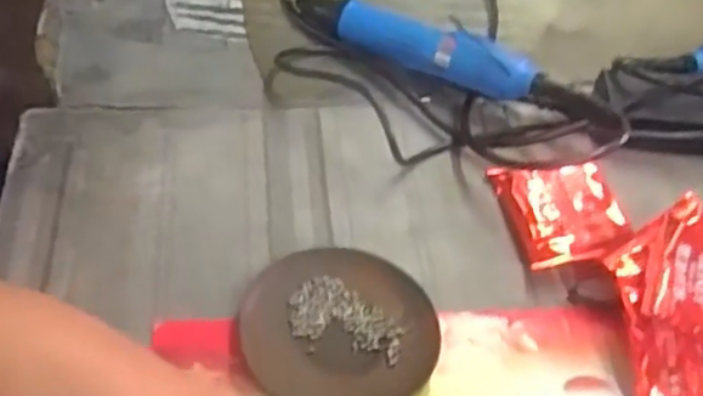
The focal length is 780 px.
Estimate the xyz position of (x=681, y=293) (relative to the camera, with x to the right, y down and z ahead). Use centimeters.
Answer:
(19.2, 5.6, 46.0)

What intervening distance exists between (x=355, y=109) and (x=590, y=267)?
0.22 meters

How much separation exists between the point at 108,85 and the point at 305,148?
16.6 cm

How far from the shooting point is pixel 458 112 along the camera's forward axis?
0.63 m

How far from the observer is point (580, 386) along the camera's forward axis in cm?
47.2

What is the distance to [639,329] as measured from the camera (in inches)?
18.11

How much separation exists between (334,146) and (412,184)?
0.07 metres

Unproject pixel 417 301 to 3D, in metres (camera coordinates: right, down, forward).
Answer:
(0.041, 0.065, 0.488)

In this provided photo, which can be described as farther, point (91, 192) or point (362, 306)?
point (91, 192)

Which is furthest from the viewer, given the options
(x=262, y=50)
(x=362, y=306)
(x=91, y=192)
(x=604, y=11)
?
(x=604, y=11)

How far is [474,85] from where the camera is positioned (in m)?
0.60

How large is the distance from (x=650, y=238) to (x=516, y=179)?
0.10 meters

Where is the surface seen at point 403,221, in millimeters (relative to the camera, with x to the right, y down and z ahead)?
(36, 16, 544)

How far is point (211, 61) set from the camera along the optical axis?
64.8cm

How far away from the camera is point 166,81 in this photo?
618 millimetres

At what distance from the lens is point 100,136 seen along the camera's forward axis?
0.57 m

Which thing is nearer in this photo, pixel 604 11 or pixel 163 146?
pixel 163 146

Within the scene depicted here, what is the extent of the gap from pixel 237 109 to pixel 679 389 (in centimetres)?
36.2

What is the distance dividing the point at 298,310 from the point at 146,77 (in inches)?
10.02

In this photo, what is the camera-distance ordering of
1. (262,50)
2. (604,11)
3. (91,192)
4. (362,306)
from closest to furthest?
(362,306) → (91,192) → (262,50) → (604,11)

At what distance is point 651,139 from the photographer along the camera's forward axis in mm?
592

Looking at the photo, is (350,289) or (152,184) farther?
(152,184)

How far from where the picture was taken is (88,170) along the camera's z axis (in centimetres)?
54.7
